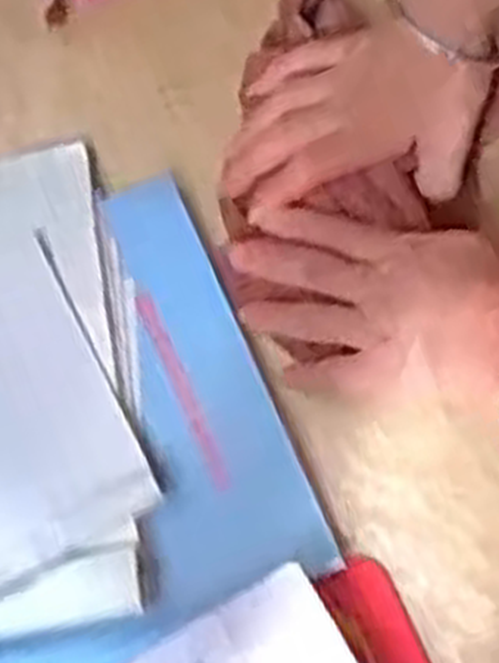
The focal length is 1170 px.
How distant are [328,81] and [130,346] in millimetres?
158

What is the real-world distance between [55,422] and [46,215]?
103 millimetres

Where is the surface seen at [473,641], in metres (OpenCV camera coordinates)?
(0.096, 0.133, 0.502)

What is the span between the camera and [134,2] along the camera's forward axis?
618 mm

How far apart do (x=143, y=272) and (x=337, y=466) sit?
5.24 inches

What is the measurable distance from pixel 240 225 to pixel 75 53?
5.65 inches

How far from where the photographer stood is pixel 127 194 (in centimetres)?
58.6

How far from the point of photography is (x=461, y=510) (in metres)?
0.52

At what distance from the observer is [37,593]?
0.52 m

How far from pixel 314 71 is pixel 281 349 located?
13.6cm

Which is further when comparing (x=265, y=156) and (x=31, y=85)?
(x=31, y=85)

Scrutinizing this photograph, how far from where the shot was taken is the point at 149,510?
52.9 centimetres

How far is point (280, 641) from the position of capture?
0.49 m

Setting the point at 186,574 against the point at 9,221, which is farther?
the point at 9,221

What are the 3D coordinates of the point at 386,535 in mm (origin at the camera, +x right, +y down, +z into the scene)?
(62, 92, 530)

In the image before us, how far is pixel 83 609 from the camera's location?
51.9cm

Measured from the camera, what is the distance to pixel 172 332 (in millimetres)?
567

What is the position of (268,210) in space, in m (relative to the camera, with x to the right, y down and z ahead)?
(0.009, -0.057, 0.551)

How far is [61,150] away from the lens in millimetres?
592

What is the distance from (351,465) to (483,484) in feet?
0.20
